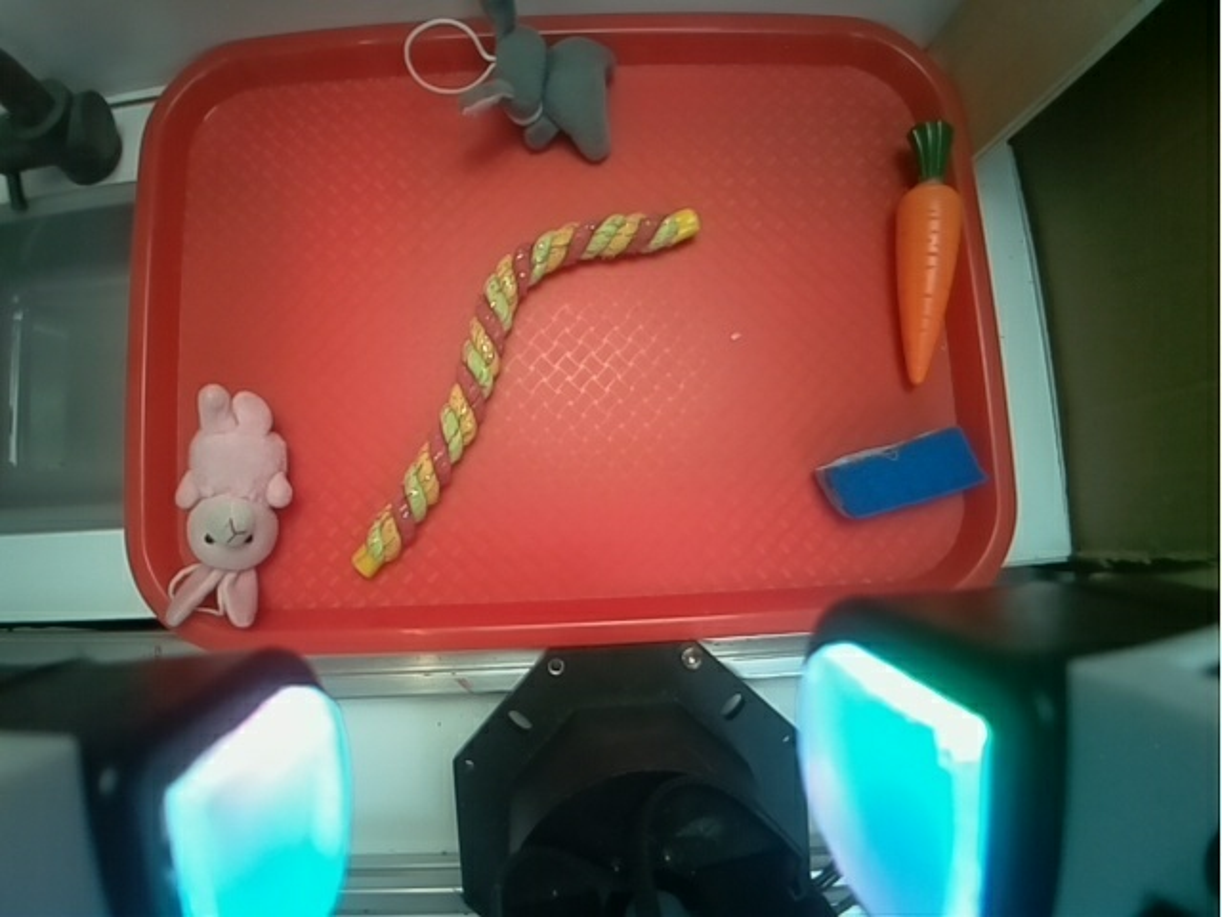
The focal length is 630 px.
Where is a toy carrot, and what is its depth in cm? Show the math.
Position in the image: (927, 268)
Opposite edges: (929, 123), (929, 371)
Apparent size = 371 - 123 = 248 px
Actual size: about 12.0 cm
Distance = focal length * actual size / apparent size = 630 * 12.0 / 248 = 30.5 cm
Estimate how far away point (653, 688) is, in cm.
25.8
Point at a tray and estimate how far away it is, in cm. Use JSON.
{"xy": [764, 383], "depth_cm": 29.7}
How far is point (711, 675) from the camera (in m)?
0.26
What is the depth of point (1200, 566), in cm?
22.7
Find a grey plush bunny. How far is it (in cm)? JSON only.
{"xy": [552, 86], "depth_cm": 28.5}
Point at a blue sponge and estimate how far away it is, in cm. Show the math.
Position in the image: (904, 472)
Opposite edges: (825, 496), (974, 454)
Apparent size = sqrt((974 - 825)^2 + (496 - 454)^2) = 155 px
Actual size: about 7.1 cm
Distance = focal length * actual size / apparent size = 630 * 7.1 / 155 = 28.9 cm
